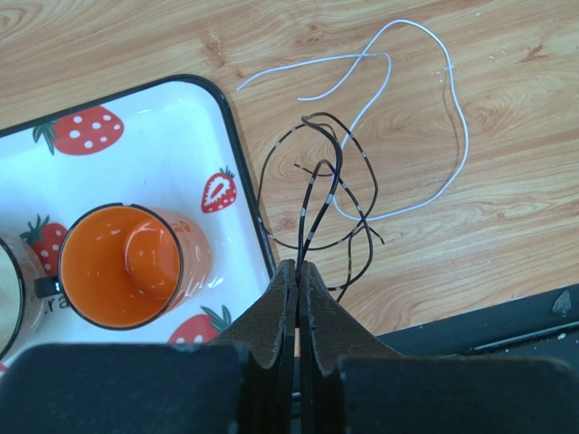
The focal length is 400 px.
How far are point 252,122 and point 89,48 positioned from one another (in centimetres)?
16.9

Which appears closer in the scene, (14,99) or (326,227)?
(326,227)

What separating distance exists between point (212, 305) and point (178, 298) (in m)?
0.080

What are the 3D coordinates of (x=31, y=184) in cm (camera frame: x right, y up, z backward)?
(-23.7, 3.0, -37.2)

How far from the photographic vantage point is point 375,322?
34.8 cm

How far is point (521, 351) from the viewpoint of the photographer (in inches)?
13.09

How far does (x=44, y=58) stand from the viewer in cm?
37.8

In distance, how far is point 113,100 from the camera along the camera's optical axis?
0.359 m

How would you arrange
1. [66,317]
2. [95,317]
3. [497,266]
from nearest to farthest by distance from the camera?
[95,317], [497,266], [66,317]

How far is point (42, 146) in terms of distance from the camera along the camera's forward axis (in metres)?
0.371

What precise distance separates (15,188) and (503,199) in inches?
17.35

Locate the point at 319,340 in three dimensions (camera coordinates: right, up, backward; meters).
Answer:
(0.006, -0.024, -0.076)

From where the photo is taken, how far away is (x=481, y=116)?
1.132ft

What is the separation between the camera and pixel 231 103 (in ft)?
1.191

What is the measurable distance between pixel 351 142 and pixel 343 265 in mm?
109

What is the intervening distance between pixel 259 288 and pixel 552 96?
306 mm

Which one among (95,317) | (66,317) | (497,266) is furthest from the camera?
(66,317)

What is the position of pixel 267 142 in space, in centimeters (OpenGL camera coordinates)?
(-2.0, 6.7, -36.0)

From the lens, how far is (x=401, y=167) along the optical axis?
0.349 meters

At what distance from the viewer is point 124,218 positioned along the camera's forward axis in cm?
30.0

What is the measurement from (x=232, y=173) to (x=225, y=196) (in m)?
0.022
